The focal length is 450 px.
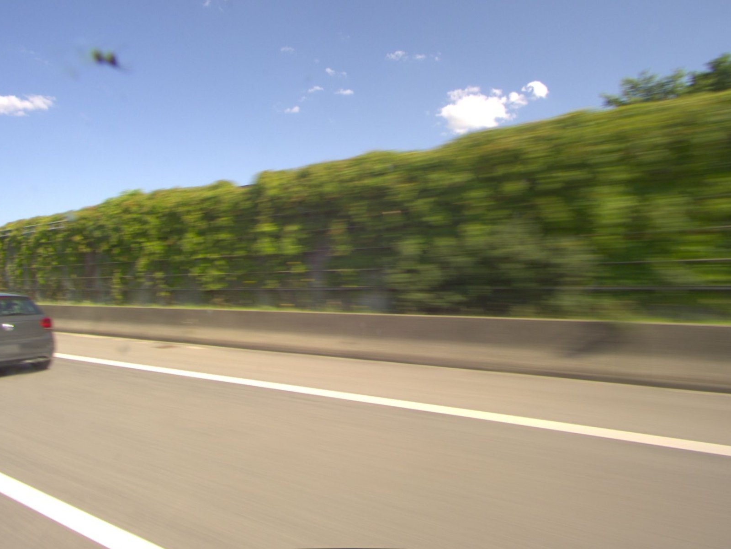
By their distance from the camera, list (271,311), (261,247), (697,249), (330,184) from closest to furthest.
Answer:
(697,249) < (271,311) < (330,184) < (261,247)

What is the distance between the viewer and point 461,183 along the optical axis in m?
9.88

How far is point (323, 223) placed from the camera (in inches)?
472

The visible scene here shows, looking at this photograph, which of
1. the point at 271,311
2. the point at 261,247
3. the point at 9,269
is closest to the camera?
the point at 271,311

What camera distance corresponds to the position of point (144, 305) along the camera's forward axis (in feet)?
52.3

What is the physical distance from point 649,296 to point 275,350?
7564 mm

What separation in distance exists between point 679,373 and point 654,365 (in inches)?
11.5

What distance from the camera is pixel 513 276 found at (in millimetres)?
9172

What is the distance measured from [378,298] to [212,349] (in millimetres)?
4241

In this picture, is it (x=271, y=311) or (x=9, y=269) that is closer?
(x=271, y=311)

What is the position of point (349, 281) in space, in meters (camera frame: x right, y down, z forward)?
(-0.41, 0.18, 11.58)

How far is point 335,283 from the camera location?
38.8 ft

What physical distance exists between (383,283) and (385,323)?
1.78 m

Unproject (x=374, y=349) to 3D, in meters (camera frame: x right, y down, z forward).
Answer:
(0.17, 1.44, 9.00)

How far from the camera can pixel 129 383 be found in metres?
6.87

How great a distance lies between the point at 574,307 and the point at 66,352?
29.7 ft

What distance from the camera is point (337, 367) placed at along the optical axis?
27.1 ft

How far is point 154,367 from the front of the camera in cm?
821

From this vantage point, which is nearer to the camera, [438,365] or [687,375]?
[687,375]

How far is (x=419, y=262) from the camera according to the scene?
10.6m

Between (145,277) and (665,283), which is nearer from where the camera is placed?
(665,283)

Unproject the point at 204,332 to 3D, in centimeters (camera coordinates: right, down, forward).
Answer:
(-422, 146, 1158)

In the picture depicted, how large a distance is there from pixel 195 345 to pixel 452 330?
6632mm
